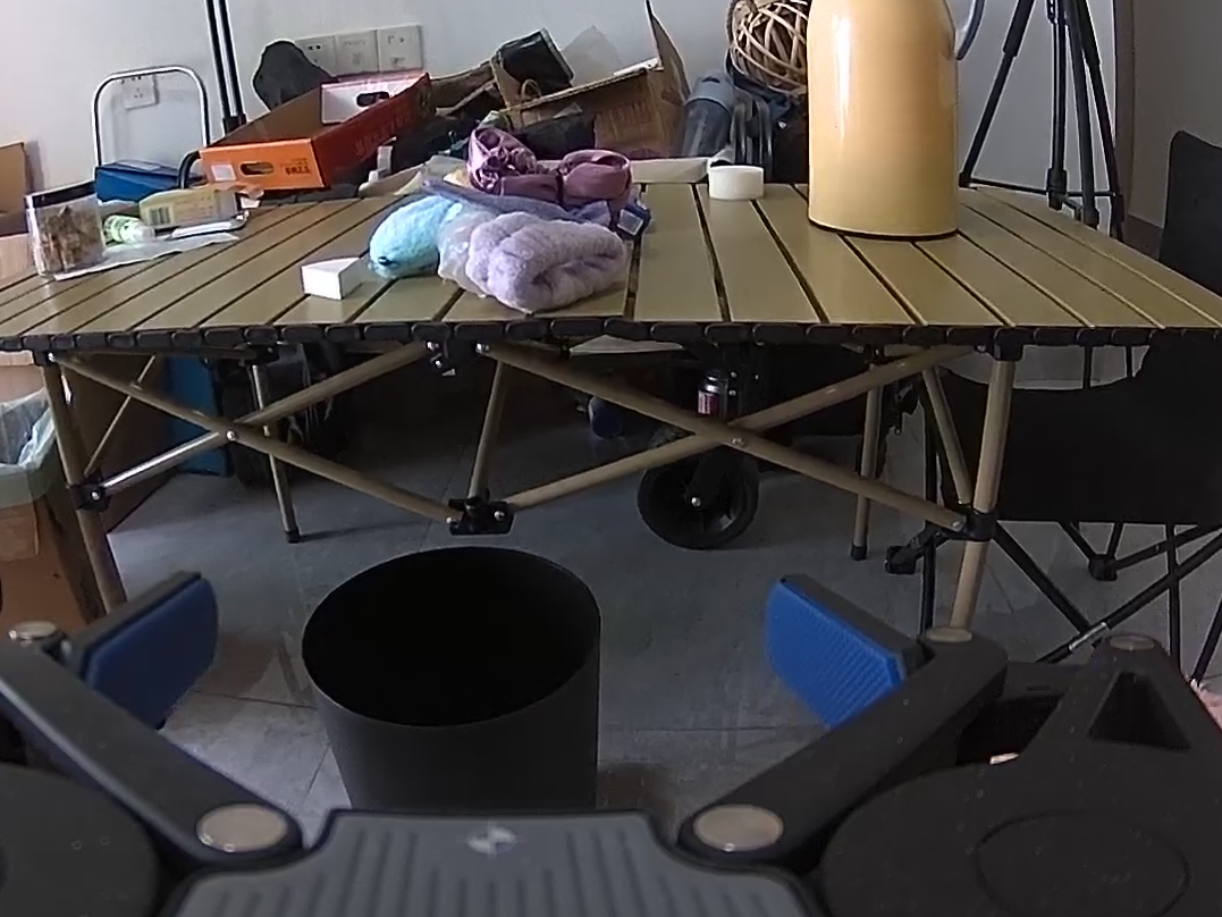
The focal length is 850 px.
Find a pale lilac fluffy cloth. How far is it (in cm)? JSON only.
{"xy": [527, 262], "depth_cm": 50.6}
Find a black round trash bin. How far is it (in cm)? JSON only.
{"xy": [451, 666], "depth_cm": 72.3}
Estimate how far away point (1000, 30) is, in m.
1.32
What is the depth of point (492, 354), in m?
0.61
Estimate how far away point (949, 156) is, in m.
0.65
